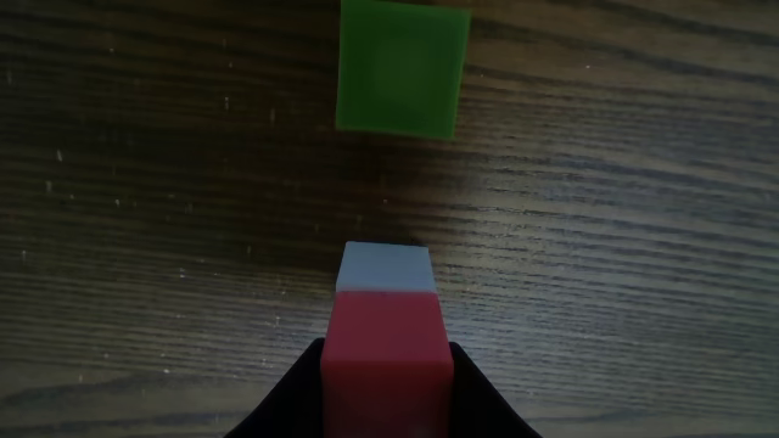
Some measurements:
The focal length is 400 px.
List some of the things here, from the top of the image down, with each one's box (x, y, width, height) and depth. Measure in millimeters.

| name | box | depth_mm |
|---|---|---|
| green block | [336, 0, 134, 139] | 81 |
| white block | [336, 242, 100, 51] | 111 |

